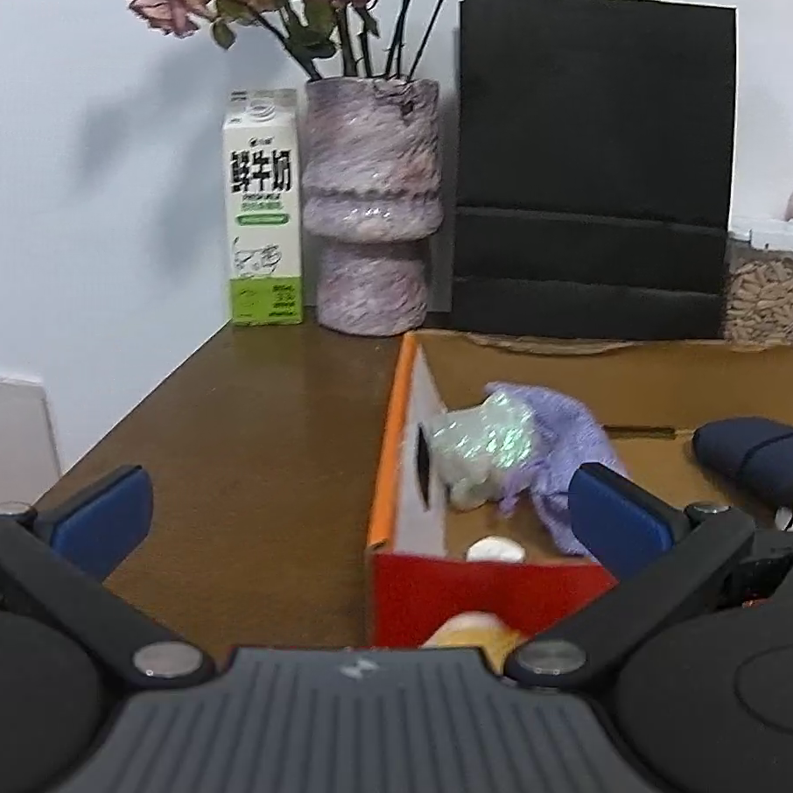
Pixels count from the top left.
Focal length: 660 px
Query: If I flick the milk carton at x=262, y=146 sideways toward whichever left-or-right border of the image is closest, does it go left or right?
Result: left
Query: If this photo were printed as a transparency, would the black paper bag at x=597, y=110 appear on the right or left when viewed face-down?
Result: left
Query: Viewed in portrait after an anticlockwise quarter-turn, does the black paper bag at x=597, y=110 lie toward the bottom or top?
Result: top
